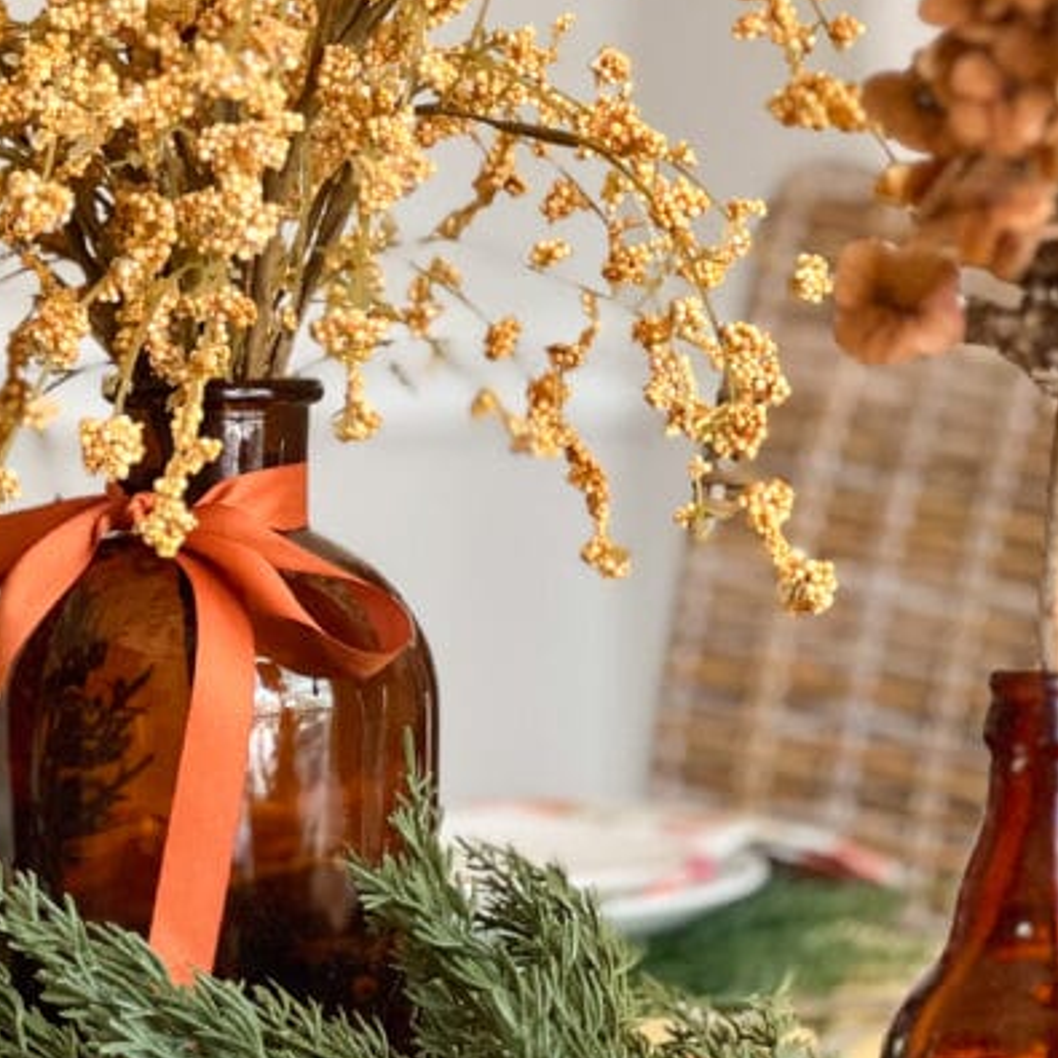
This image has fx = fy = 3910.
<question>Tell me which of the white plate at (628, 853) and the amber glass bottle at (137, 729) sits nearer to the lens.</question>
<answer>the amber glass bottle</answer>
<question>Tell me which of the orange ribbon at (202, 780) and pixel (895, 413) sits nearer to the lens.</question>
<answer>the orange ribbon at (202, 780)</answer>
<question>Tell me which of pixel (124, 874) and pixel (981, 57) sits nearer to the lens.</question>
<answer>pixel (981, 57)</answer>
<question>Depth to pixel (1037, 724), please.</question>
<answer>104 centimeters</answer>
